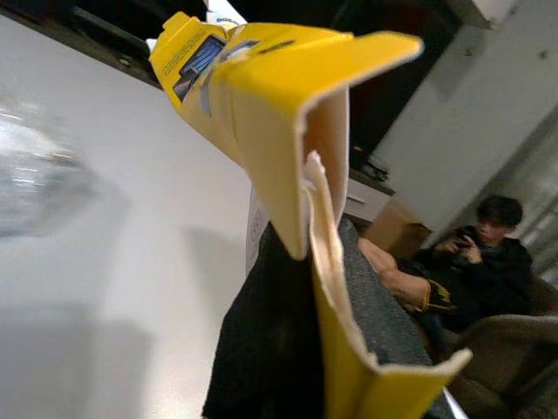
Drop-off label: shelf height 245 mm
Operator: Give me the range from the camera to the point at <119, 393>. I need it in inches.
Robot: 7.9 inches.
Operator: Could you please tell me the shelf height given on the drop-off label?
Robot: 245 mm
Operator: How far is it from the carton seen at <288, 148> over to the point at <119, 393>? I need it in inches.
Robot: 7.8 inches.
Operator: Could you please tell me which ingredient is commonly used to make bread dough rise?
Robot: Yeast
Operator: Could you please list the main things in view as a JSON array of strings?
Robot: ["torn yellow packaging", "white surface", "clear crumpled plastic", "dark grey material", "brown cardboard box", "seated person", "brown seat"]
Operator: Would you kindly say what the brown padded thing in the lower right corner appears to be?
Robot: An armchair or sofa
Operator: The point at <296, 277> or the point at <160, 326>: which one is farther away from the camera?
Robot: The point at <160, 326>.
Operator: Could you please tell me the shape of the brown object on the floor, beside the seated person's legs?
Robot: Boxy, with flat sides
